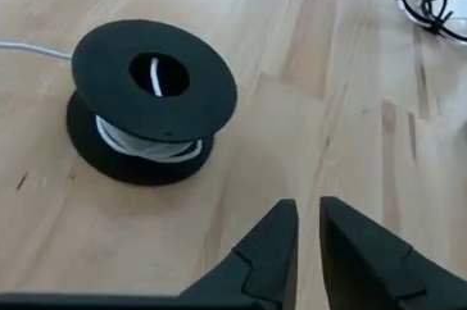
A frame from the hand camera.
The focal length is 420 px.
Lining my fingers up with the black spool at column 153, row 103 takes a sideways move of 2.0in left.
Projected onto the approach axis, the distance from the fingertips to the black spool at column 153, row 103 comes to 2.2in.
